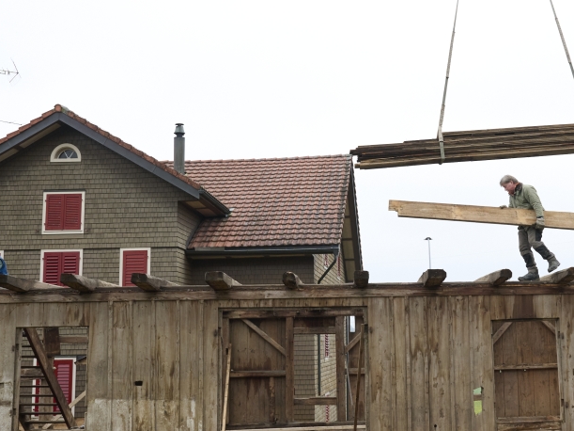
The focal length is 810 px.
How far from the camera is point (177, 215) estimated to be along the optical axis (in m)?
19.8

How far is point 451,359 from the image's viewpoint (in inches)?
428

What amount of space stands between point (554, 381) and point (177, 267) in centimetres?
914

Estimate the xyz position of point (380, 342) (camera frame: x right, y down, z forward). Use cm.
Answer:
(128, 173, 1100)

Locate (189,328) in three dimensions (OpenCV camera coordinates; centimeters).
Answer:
(-129, 153, 1124)

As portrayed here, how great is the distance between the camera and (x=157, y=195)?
19.9 metres

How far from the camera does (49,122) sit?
66.0 feet

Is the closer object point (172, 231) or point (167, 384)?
point (167, 384)

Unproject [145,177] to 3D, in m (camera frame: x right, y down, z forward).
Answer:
(-3.35, -0.91, 20.06)

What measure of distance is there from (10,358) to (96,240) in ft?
29.1

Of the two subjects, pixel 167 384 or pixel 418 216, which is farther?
pixel 167 384

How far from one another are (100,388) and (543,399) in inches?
414

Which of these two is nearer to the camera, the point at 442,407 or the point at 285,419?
the point at 442,407

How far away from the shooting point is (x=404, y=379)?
1091 cm

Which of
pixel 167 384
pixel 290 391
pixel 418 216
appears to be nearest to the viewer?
pixel 418 216

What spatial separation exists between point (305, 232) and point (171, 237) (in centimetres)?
317

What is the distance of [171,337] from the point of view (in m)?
11.3

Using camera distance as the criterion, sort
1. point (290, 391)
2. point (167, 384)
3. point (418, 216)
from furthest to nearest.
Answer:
point (290, 391), point (167, 384), point (418, 216)

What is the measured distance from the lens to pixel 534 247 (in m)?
10.3

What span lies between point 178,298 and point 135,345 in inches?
33.5

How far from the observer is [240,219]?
817 inches

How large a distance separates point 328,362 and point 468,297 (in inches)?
428

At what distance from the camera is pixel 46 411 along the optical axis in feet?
53.2
